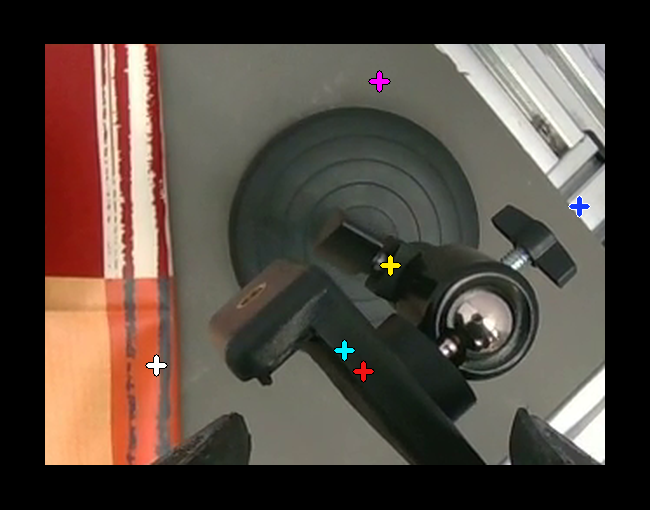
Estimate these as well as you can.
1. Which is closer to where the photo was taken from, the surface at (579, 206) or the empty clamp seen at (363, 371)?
The empty clamp seen at (363, 371).
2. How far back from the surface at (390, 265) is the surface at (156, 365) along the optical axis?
Approx. 139 millimetres.
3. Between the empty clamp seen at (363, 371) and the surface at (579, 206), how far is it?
Approx. 250 millimetres.
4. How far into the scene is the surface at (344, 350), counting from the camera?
Approx. 126 millimetres.
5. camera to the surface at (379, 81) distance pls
Approx. 308 millimetres.
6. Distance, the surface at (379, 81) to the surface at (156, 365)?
Approx. 157 millimetres.
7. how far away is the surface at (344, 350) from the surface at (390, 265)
Approx. 42 millimetres.
